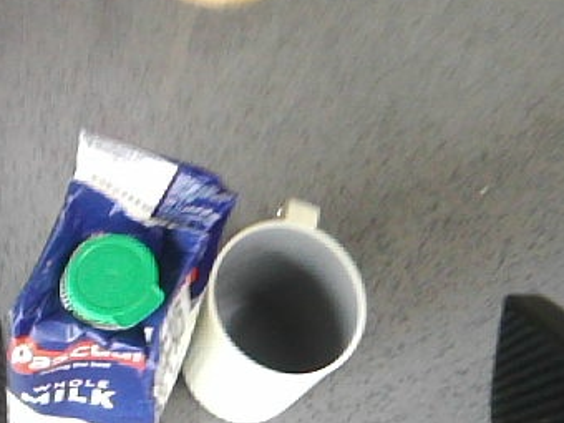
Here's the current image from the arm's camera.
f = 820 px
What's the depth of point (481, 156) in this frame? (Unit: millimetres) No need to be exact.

around 624 mm

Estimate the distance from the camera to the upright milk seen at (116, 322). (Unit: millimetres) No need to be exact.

around 288 mm

